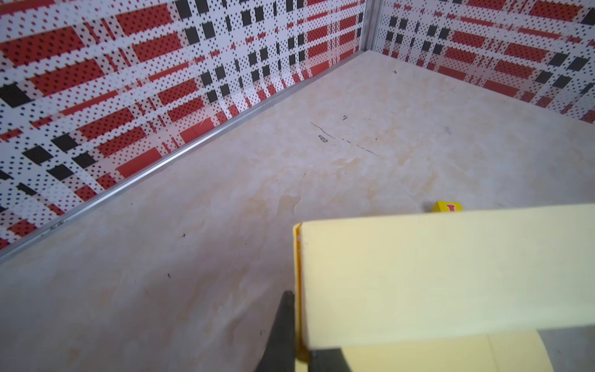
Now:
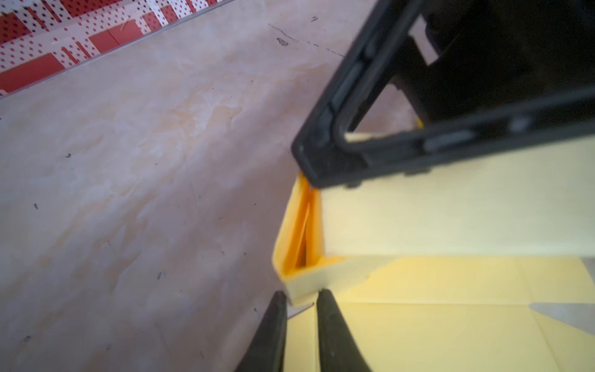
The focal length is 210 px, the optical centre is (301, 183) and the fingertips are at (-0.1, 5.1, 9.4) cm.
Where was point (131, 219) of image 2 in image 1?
[235, 287]
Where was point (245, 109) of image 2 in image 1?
[303, 198]
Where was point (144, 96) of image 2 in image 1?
[228, 186]
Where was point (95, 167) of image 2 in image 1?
[203, 246]
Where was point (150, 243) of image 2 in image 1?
[251, 307]
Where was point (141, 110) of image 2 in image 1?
[228, 199]
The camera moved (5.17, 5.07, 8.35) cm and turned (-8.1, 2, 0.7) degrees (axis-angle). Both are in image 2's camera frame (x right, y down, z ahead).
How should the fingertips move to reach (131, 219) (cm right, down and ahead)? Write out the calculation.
In image 1: (235, 287)
Lens distortion: small
Without the rotation = (235, 287) rotated by (8.1, -2, -0.7) degrees = (232, 254)
Parallax in x = 232 - 131 = 101 px
Pixels from centre = 232 - 301 = -69 px
Depth = (focal length * move right - pixels from centre * move ahead) / parallax = (210 * 5.17 - (-69) * 8.35) / 101 = (1085.7 - (-576.15)) / 101 = 1661.85 / 101 = 16.5 cm
Right of the camera: about -13.4 cm
Down from the camera: about 2.6 cm
From the fingertips = (right, down, depth) - fingertips = (-13.4, 2.6, 16.5) - (-0.1, 5.1, 9.4) = (-13.3, -2.5, 7.1) cm
If I closed now, would that point be between the fingertips? no
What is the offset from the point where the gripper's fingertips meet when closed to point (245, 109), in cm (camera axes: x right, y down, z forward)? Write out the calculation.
In image 1: (303, 198)
Lens distortion: small, but non-square pixels can throw off triangulation
Depth: about 22.4 cm
Right of the camera: about -6.0 cm
Down from the camera: about -7.4 cm
From the fingertips = (right, down, depth) - fingertips = (-6.0, -7.4, 22.4) - (-0.1, 5.1, 9.4) = (-5.9, -12.5, 13.0) cm
If I closed now, would that point be between the fingertips? no
